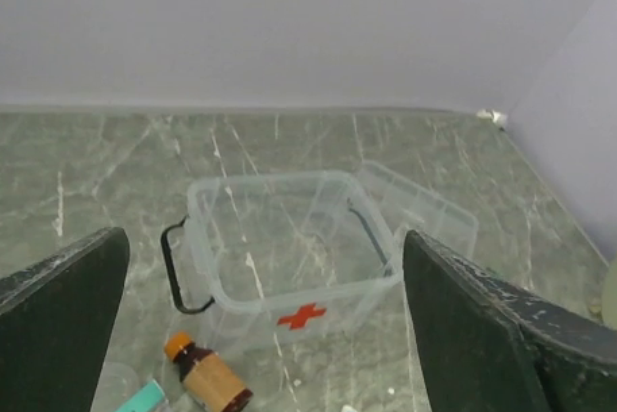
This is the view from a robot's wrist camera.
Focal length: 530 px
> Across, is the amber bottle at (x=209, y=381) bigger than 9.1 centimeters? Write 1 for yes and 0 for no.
0
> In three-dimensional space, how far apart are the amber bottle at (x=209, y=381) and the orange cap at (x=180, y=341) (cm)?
approx. 5.4 centimeters
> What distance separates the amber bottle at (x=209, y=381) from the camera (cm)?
approx. 51.2 centimeters
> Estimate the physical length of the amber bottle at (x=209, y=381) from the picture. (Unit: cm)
approx. 9.8 centimeters
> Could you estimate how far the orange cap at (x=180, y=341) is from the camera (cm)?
approx. 54.0 centimeters
